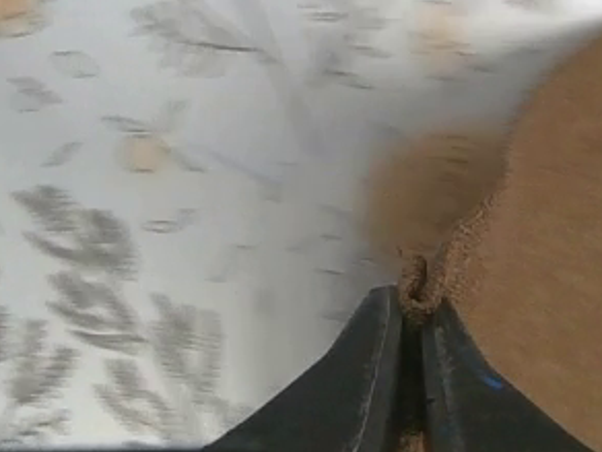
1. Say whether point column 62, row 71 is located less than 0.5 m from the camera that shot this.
Yes
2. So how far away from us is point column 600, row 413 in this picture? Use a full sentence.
The estimated depth of point column 600, row 413 from the camera is 0.211 m.
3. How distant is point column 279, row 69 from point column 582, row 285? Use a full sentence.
The estimated distance from point column 279, row 69 to point column 582, row 285 is 0.093 m.
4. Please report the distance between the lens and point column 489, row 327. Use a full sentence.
Point column 489, row 327 sits 0.202 m from the camera.
